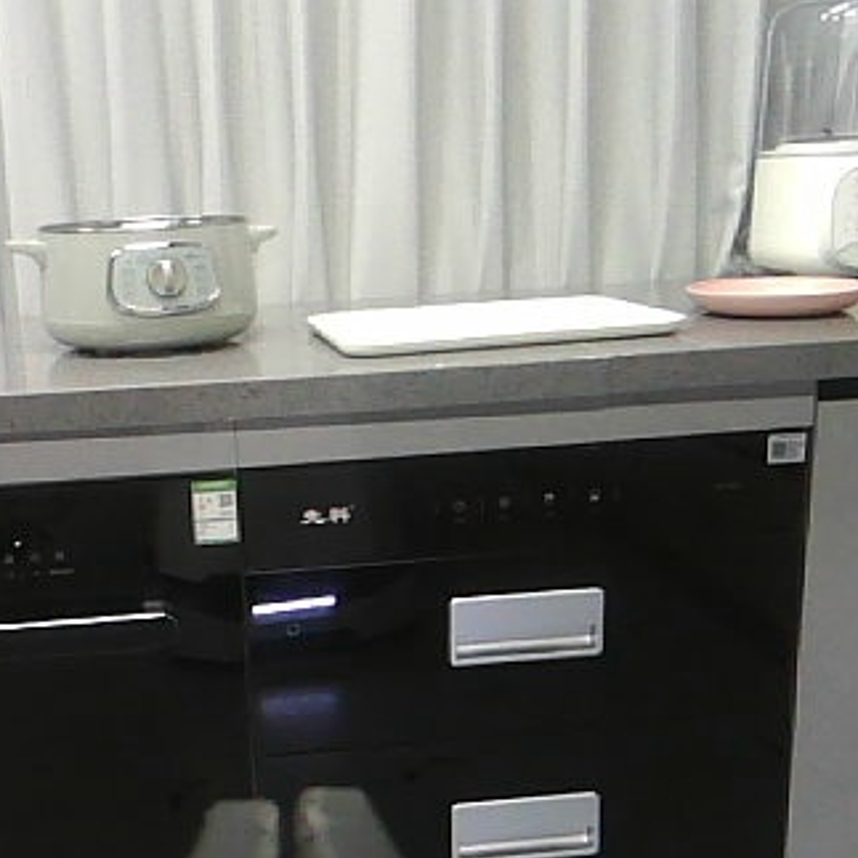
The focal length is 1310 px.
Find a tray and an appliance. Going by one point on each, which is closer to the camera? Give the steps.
Tray: at (495, 325), depth ≈ 146.0 cm
Appliance: at (846, 136), depth ≈ 177.1 cm
Comparison: 146.0 < 177.1
Closer to the camera: tray
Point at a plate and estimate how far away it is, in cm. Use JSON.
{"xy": [779, 296], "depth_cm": 144.4}
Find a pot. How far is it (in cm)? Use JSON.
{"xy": [142, 282], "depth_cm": 137.2}
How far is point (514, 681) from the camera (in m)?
1.406
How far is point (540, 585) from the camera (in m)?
1.382
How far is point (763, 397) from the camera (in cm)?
131.5
